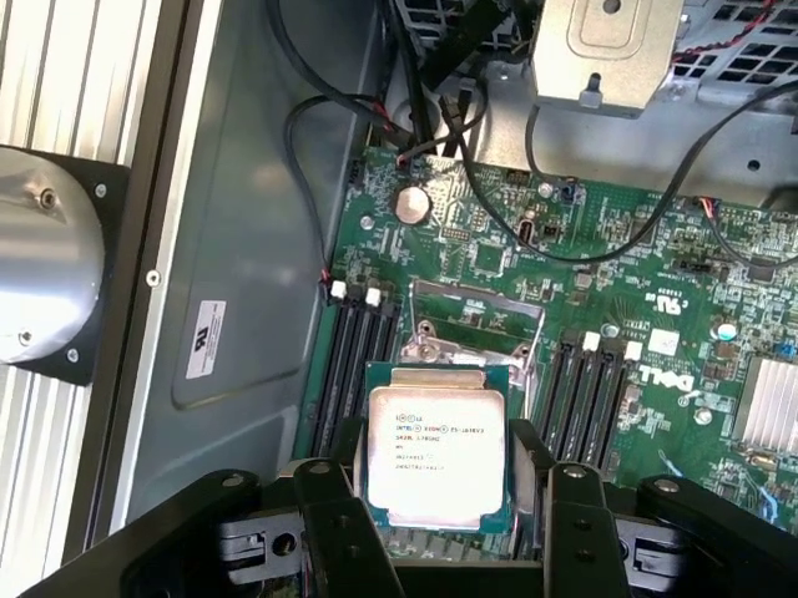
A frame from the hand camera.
(1) Would a ruler show the coin battery as wider than 4 cm?
Solution: No
(2) How distant is the coin battery seen at (414, 201) from the green motherboard seen at (648, 248)? A rough figure will do. Answer in a sentence.
Solution: The direct distance between the green motherboard and the coin battery works out to 13 cm.
(3) Checking: how far is the green motherboard from my camera right now? A rough figure will do. Answer in a sentence.
Solution: The green motherboard sits 26 cm from the camera.
